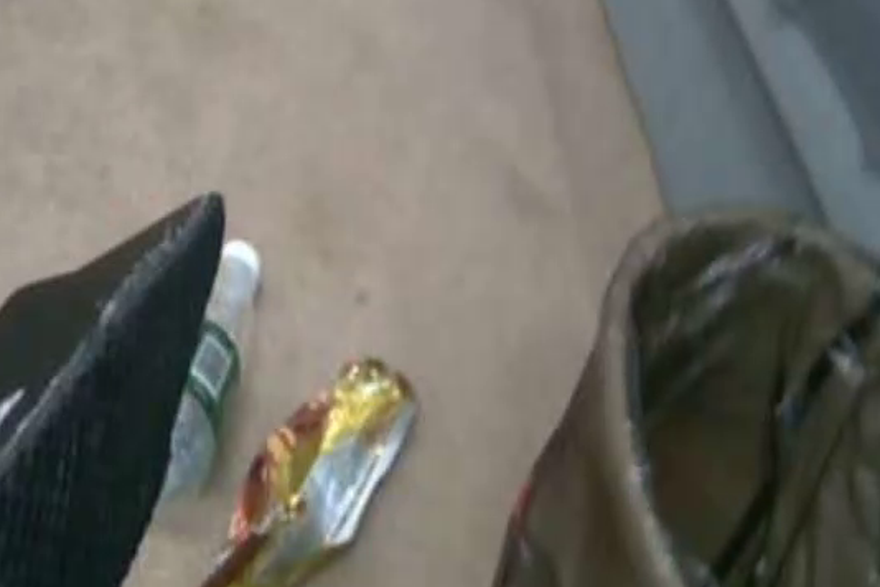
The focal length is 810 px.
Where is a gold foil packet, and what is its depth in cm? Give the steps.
Location: (318, 470)
Edge pixels: (245, 482), (351, 538)
Apparent size = √((351 - 245)² + (538 - 482)²) = 120 px
True size ≈ 7.3 cm
Depth = focal length × true size / apparent size = 810 × 7.3 / 120 = 49.3 cm
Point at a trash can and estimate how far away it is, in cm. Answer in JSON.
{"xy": [770, 553], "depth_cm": 49.4}
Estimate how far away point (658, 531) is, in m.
0.282
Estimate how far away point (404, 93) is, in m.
0.819
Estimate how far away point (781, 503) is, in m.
0.485
